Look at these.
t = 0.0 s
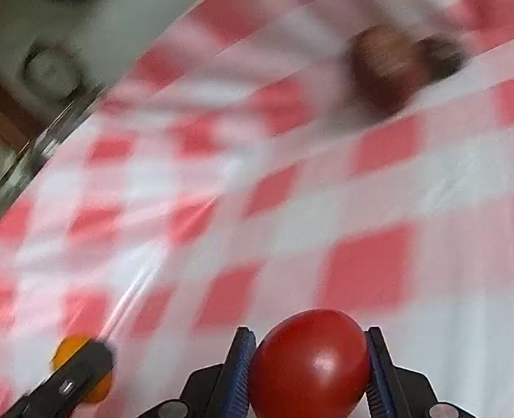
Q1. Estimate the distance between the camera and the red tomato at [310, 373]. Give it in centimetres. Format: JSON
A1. {"value_cm": 9.4}

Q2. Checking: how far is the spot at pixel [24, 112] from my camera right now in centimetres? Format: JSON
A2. {"value_cm": 150.4}

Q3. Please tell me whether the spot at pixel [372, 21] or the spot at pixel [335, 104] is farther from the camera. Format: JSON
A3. {"value": "spot at pixel [335, 104]"}

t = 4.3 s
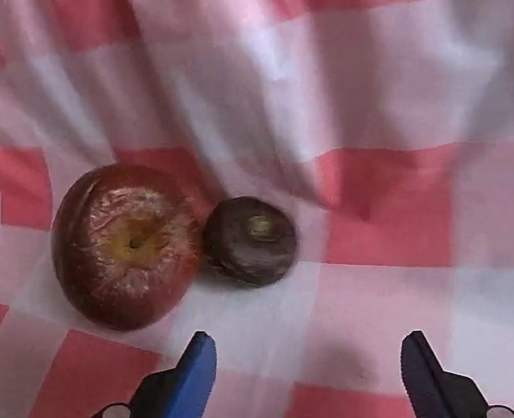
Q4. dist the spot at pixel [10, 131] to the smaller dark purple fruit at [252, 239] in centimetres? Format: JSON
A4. {"value_cm": 17.0}

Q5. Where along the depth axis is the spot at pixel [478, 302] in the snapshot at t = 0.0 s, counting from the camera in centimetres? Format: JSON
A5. {"value_cm": 13.4}

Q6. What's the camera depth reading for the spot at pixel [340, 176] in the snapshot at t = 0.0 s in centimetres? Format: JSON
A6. {"value_cm": 27.6}

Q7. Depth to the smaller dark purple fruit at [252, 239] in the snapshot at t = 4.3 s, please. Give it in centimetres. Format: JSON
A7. {"value_cm": 15.0}

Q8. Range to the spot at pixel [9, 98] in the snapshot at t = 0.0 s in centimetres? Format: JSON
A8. {"value_cm": 145.4}

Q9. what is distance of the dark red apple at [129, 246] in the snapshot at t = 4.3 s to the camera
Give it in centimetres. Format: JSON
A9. {"value_cm": 12.6}

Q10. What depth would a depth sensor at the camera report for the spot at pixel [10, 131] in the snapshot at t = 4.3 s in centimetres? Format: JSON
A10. {"value_cm": 19.9}

